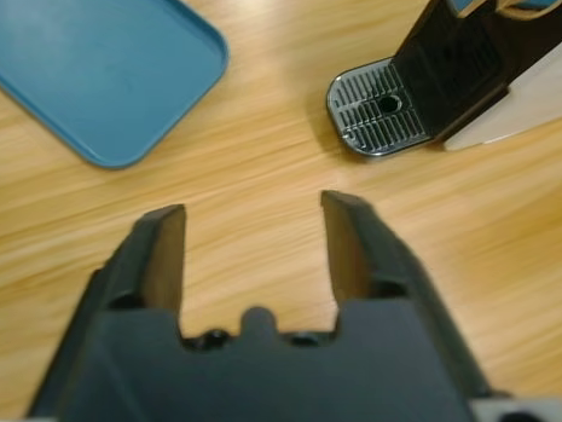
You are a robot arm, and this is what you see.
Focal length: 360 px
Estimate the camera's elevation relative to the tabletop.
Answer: 30.1 centimeters
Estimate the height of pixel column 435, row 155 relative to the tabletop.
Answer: 0.0 centimeters
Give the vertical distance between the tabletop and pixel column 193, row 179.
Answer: 0.0 centimeters
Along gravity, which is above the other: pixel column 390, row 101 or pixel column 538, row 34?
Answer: Pixel column 538, row 34
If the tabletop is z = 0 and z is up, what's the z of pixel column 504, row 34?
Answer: 12.5 centimeters
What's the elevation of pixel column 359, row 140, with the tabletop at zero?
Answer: 2.1 centimeters
